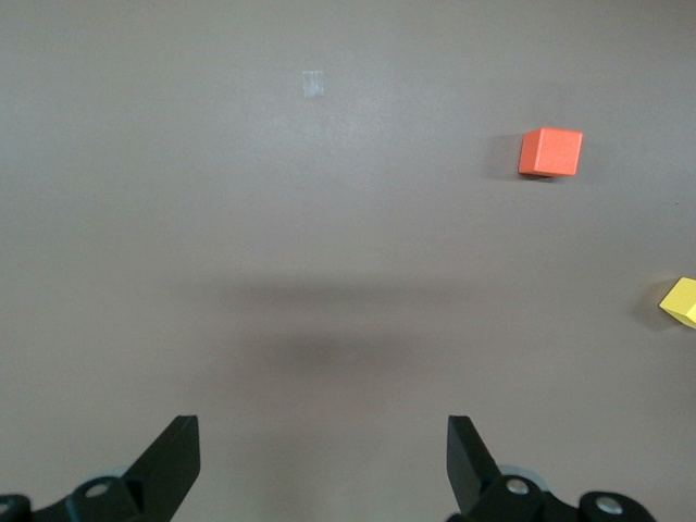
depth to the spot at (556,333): 562 mm
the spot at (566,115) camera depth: 512 mm
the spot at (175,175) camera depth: 515 mm
